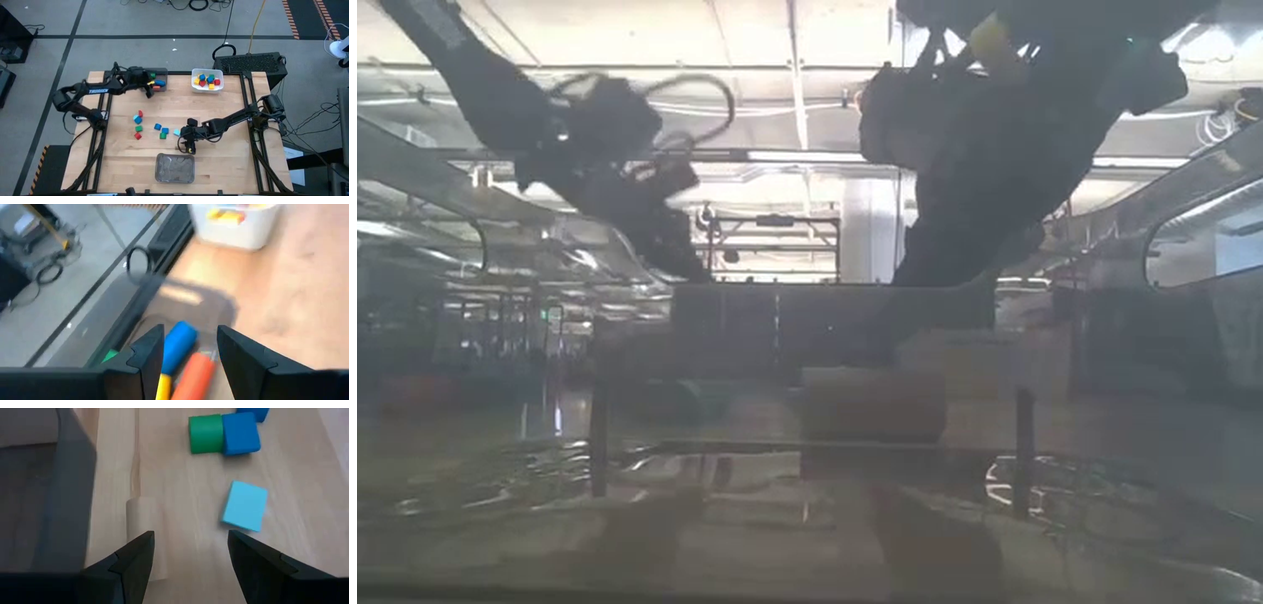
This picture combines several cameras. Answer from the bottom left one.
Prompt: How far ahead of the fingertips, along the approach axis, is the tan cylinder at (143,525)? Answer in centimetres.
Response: 2.3 cm from the fingertips.

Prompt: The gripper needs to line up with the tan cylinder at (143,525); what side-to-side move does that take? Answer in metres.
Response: Just about 0.035 m to the left.

